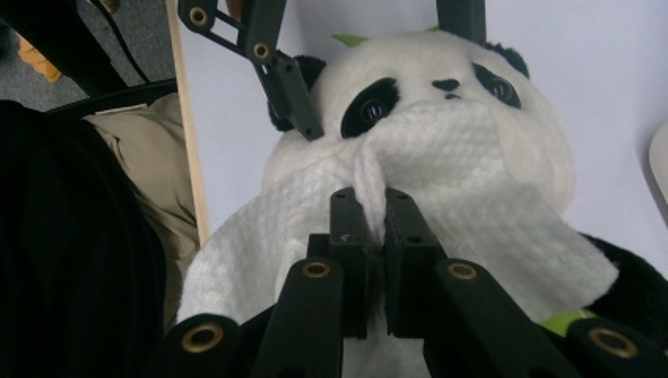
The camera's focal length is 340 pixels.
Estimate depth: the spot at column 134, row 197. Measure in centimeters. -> Its depth is about 31.2 cm.
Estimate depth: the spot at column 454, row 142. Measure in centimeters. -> Its depth is about 9.8 cm.
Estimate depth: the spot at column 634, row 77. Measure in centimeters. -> Its depth is about 22.7 cm.
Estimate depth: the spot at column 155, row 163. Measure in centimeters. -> Its depth is about 31.7 cm.
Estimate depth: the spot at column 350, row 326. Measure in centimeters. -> Its depth is about 7.8 cm.
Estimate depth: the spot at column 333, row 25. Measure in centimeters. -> Its depth is about 24.2 cm.
